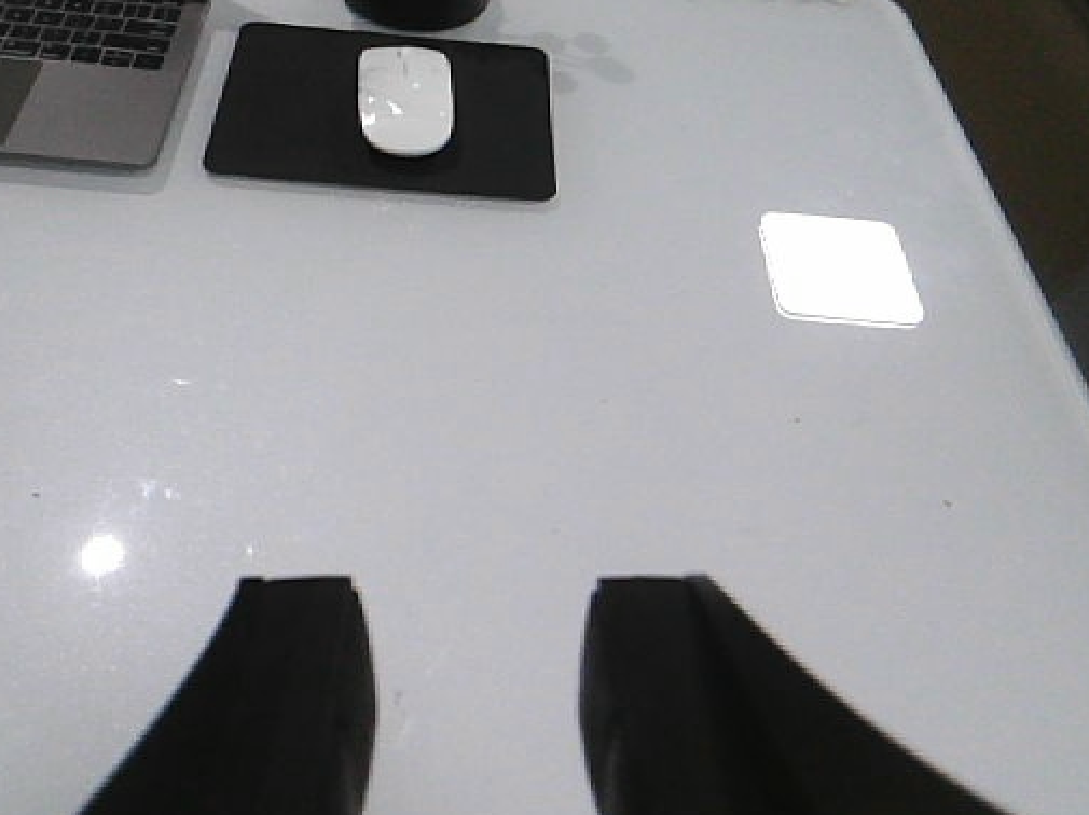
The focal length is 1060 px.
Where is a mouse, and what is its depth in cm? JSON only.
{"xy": [402, 78], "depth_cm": 65.7}
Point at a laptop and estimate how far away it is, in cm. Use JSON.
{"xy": [14, 18], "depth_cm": 68.6}
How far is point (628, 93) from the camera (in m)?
0.709
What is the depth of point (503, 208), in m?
0.622
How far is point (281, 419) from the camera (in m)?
0.506
